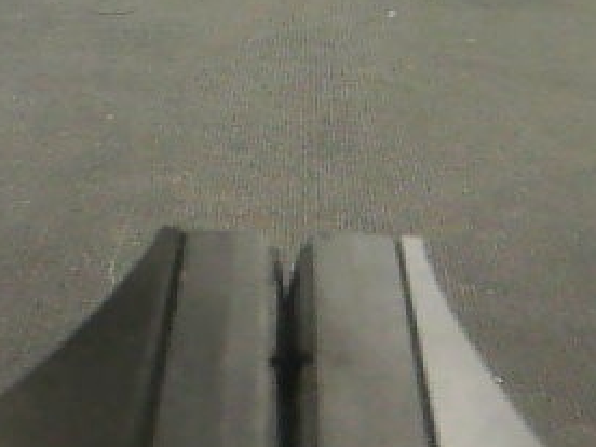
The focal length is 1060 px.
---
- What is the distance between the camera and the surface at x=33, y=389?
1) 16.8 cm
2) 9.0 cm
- 2
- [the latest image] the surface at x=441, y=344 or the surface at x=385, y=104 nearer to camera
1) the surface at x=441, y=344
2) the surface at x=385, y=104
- 1
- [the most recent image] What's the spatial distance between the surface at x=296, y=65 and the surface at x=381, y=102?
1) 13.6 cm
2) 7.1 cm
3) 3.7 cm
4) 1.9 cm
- 2
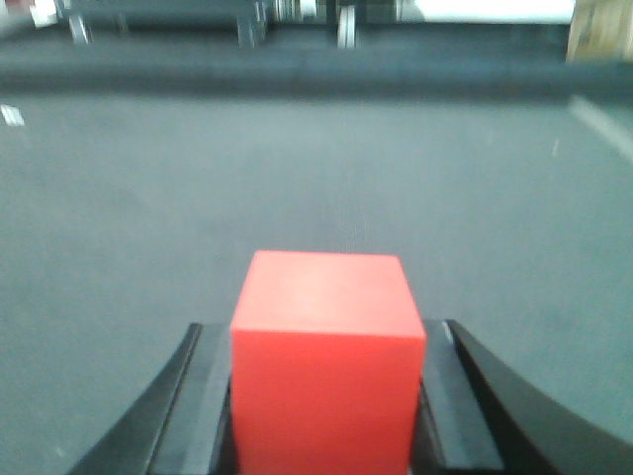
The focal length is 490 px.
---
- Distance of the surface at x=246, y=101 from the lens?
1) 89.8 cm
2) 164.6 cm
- 1
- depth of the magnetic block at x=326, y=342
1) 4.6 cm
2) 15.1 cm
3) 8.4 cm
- 3
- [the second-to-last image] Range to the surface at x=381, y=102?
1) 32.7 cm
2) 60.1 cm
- 2
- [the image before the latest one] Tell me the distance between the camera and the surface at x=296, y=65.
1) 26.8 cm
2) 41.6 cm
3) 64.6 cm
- 3
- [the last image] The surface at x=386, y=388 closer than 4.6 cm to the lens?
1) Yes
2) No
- 2
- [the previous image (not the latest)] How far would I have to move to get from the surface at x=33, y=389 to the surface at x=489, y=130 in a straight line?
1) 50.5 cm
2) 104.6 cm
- 1
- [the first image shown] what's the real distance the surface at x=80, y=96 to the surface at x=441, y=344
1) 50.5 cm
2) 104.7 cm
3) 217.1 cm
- 1
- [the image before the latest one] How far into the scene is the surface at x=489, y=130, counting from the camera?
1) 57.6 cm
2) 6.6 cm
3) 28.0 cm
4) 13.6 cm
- 1
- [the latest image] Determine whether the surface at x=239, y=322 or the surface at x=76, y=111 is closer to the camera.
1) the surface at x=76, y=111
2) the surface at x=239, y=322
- 2
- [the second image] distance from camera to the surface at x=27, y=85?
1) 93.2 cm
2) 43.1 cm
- 1
